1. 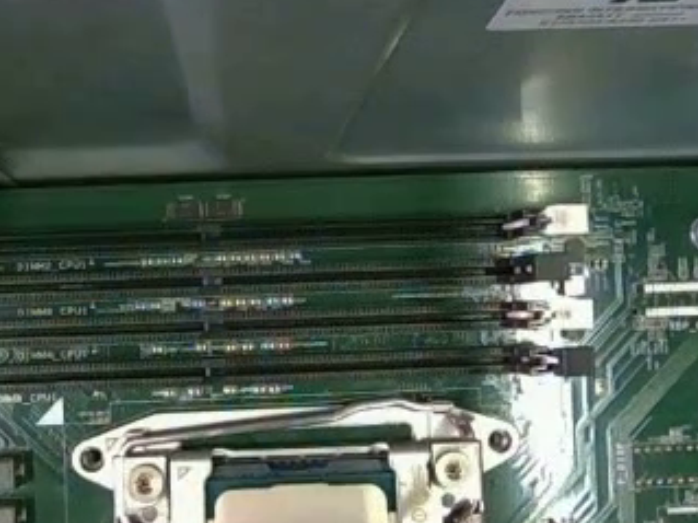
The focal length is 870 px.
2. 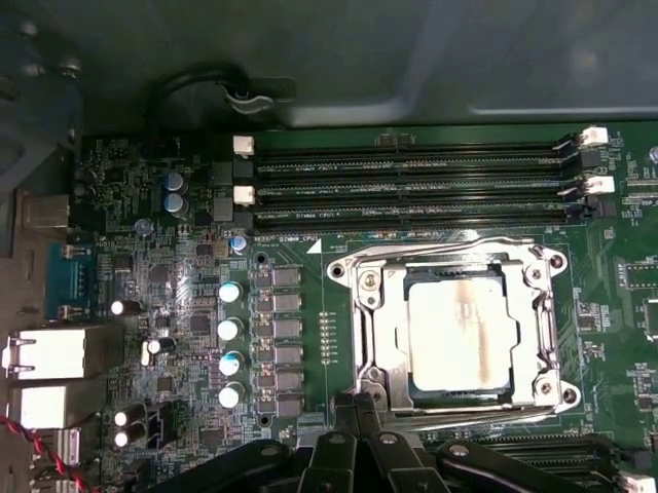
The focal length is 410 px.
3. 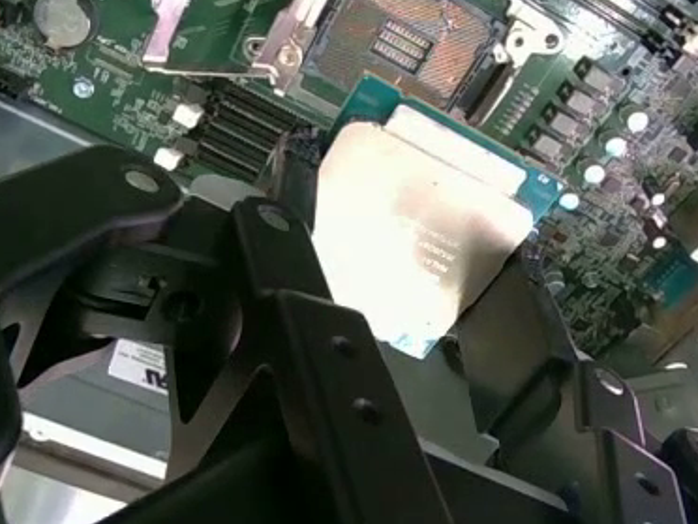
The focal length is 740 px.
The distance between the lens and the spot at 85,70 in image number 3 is 0.285 m.
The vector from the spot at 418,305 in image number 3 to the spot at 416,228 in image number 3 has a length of 0.017 m.
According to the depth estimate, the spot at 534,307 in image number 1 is 0.199 m from the camera.
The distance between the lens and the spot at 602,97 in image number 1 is 0.148 m.
